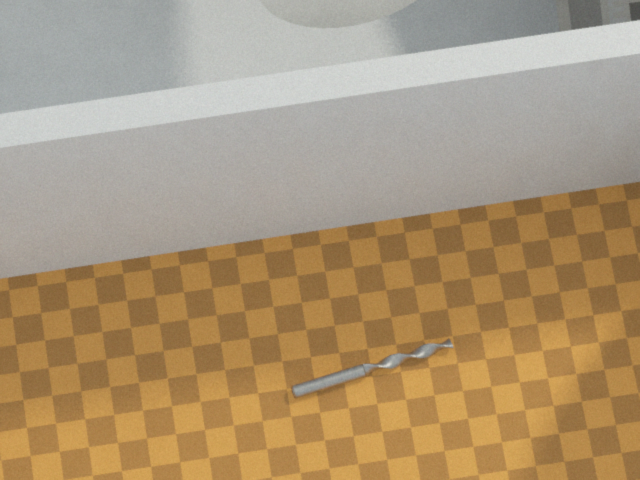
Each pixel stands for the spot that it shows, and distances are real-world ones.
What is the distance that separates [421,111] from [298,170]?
0.052 m

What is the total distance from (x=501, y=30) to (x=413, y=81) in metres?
0.141

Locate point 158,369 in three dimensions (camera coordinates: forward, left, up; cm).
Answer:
(84.8, 5.4, -4.3)

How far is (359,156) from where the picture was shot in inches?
31.59

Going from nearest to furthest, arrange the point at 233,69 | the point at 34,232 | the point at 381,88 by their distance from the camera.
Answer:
1. the point at 381,88
2. the point at 34,232
3. the point at 233,69

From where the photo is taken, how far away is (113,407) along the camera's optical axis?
0.843 m

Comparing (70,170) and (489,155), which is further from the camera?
(489,155)

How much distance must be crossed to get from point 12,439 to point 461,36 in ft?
0.687

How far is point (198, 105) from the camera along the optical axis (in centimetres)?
74.9

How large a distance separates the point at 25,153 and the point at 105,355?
0.118 meters

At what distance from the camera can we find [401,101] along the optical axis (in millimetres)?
763

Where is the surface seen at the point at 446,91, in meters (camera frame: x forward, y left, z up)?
(0.762, -0.038, 0.045)

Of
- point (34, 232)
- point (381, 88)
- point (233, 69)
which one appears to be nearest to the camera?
point (381, 88)

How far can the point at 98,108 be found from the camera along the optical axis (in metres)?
0.748

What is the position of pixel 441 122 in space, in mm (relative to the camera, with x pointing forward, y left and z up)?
(786, -38, 36)

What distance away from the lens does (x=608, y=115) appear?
80.6 cm

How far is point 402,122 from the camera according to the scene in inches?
30.71

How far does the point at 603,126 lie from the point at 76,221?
17.2 cm

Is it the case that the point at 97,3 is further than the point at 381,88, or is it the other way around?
the point at 97,3

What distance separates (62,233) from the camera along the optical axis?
82.4 centimetres

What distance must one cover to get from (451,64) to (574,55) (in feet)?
0.122

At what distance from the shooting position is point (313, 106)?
75.5 centimetres

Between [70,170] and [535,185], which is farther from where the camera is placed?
[535,185]
